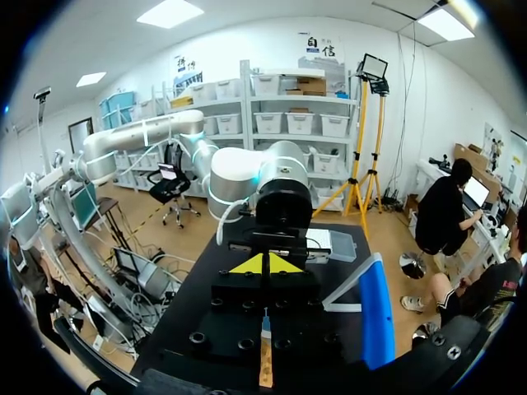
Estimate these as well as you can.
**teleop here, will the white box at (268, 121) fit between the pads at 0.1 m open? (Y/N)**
N

